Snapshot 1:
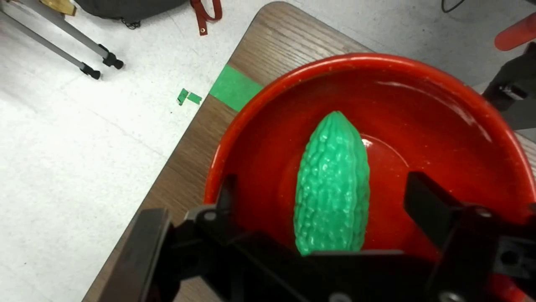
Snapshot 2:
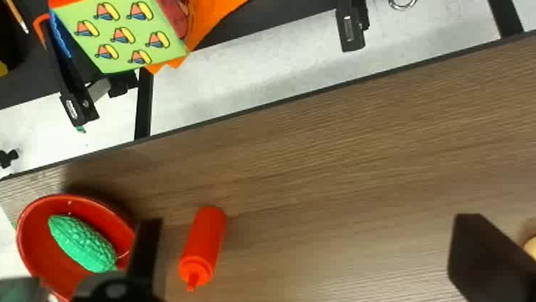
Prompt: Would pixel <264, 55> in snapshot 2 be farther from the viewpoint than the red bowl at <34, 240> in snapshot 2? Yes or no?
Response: Yes

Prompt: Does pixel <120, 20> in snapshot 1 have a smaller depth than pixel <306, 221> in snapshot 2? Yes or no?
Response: No

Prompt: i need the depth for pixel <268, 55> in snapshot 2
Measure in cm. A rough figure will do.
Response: 119 cm

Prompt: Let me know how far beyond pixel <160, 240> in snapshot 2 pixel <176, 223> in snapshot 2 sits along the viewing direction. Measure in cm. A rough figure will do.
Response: 45 cm

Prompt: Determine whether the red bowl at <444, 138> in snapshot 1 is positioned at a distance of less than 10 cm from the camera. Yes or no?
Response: No

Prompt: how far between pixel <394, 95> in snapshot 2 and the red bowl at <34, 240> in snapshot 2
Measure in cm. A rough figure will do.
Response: 42 cm

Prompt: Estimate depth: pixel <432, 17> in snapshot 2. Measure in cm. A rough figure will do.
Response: 111 cm

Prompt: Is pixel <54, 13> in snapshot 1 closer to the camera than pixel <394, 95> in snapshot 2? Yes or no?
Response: No

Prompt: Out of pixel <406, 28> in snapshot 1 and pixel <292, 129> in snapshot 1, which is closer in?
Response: Pixel <292, 129> in snapshot 1

